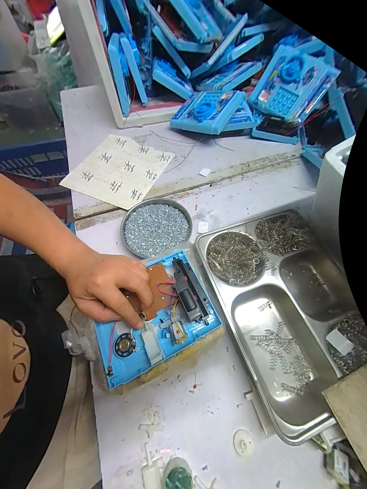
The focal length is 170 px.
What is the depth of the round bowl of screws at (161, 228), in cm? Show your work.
Edges: (120, 228), (192, 228)
Physical span ≈ 14.6 cm
Apparent span = 192 - 120 = 72 px
Distance = focal length × physical span / apparent span = 170 × 14.6 / 72 = 34.5 cm
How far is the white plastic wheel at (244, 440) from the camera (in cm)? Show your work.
Edges: (243, 428), (243, 456)
Physical span ≈ 3.5 cm
Apparent span = 456 - 428 = 28 px
Distance = focal length × physical span / apparent span = 170 × 3.5 / 28 = 21.2 cm
